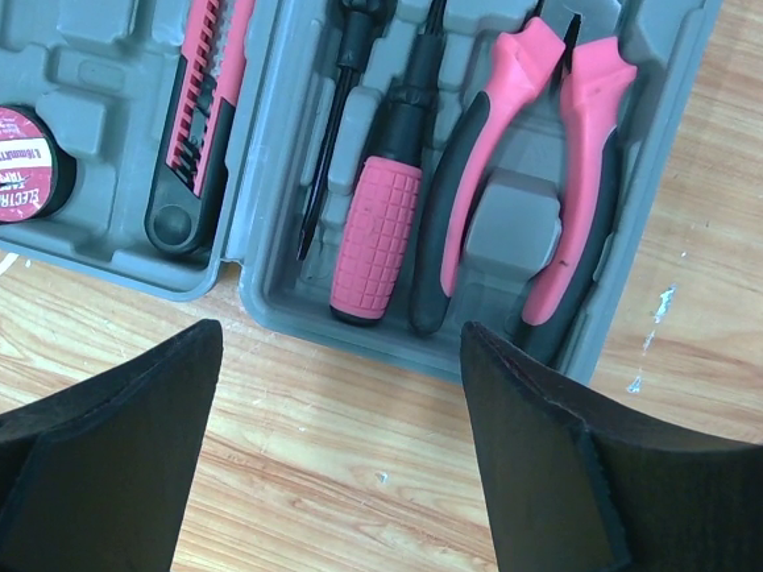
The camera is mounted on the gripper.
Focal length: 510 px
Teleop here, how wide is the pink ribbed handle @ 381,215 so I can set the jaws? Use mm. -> Somewhere near 22 mm.
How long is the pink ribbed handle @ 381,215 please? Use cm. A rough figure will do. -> 5 cm, roughly.
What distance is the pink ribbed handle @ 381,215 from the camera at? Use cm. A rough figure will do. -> It's roughly 17 cm from the lens.
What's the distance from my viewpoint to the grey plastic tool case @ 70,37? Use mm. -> 181 mm, roughly.
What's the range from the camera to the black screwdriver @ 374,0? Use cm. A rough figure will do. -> Roughly 16 cm from the viewpoint.
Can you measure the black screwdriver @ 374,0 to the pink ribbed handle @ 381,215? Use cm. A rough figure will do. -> Roughly 7 cm.
